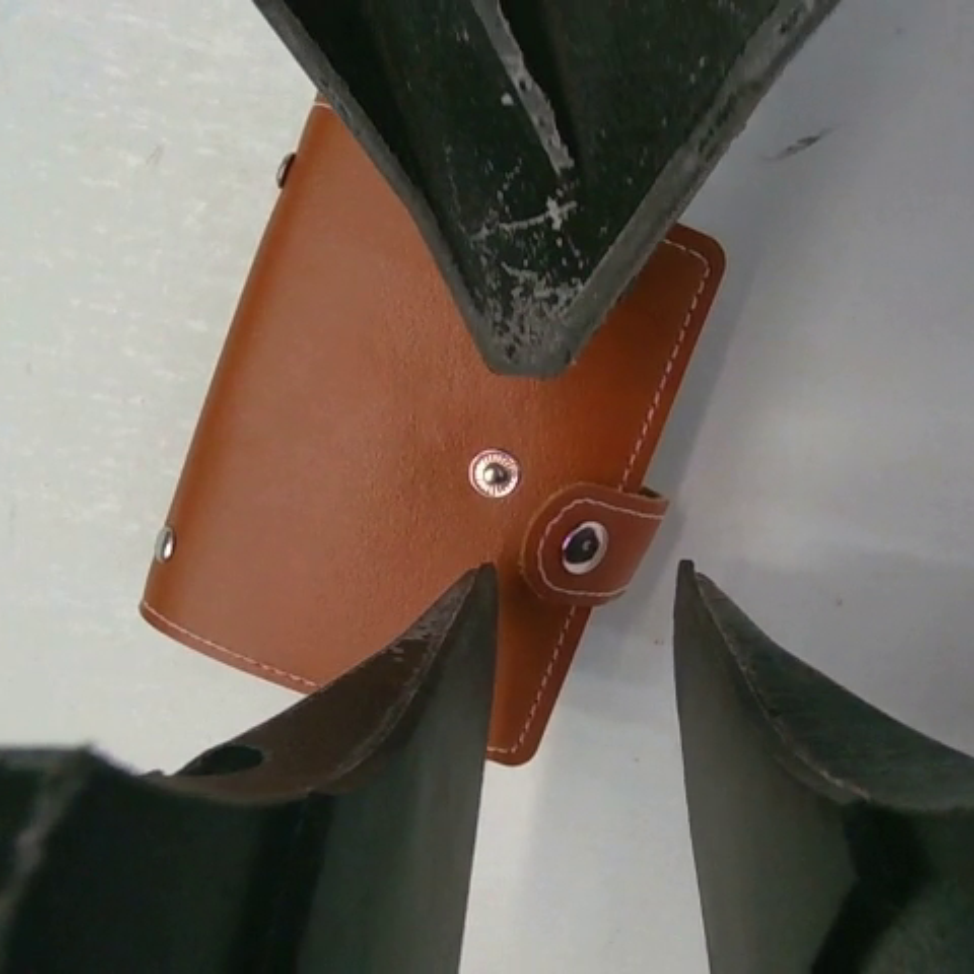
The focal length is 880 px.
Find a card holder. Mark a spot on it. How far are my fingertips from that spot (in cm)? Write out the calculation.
Where the fingertips would meet: at (582, 587), depth ≈ 14.9 cm
Card holder: at (390, 467), depth ≈ 15.5 cm
Ahead = object depth − fingertip depth = 15.5 − 14.9 = 0.6 cm
Right of the fingertips ≈ -3.4 cm
Down from the fingertips ≈ -2.0 cm
Distance = √(ahead² + right² + down²) = √(0.6² + (-3.4)² + (-2.0)²) = 4.0 cm
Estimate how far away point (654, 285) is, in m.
0.15
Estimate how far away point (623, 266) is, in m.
0.11
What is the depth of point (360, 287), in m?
0.15
